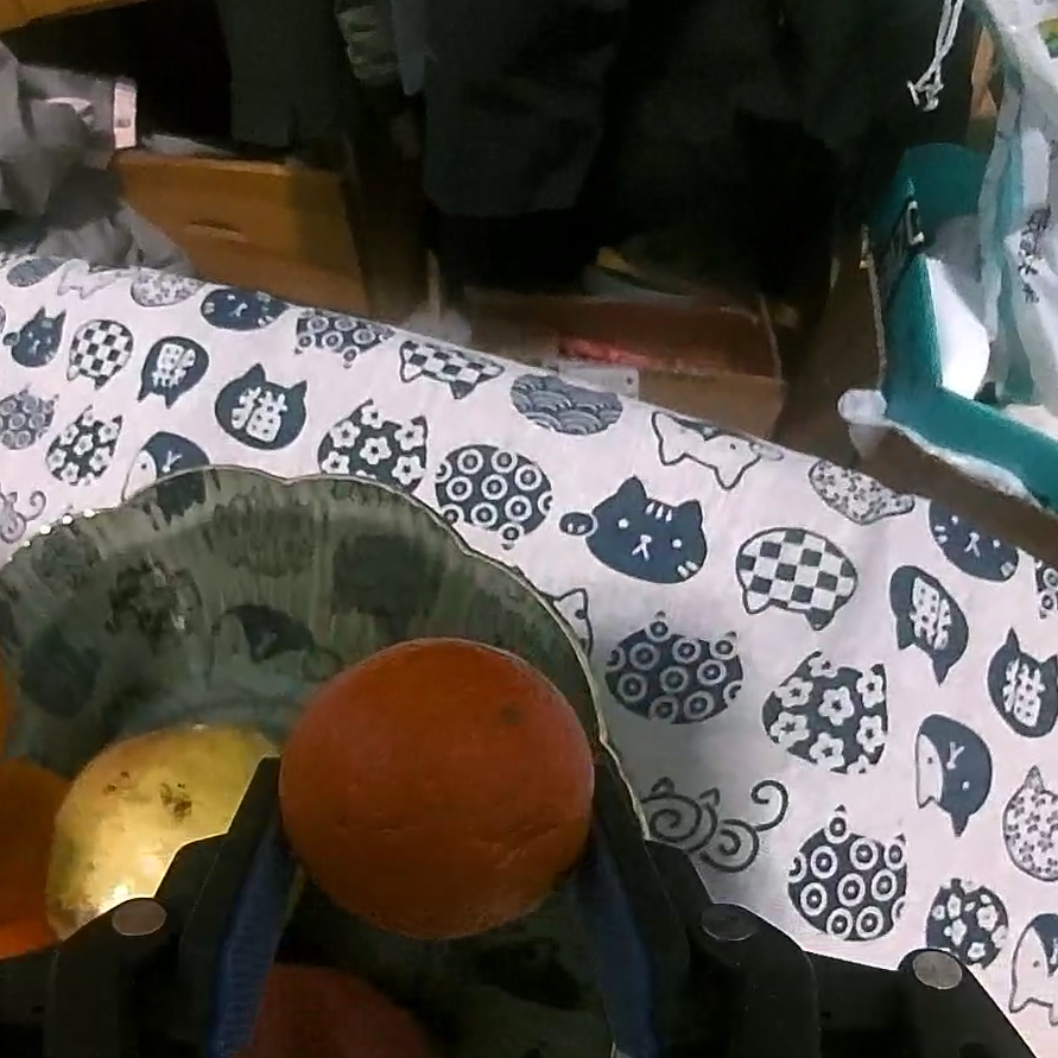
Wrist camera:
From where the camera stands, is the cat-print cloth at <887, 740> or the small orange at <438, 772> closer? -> small orange
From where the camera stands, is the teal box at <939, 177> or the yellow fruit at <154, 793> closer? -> yellow fruit
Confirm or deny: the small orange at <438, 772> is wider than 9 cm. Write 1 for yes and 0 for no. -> 0
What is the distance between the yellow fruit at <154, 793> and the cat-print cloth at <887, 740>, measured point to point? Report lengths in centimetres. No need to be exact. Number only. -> 20
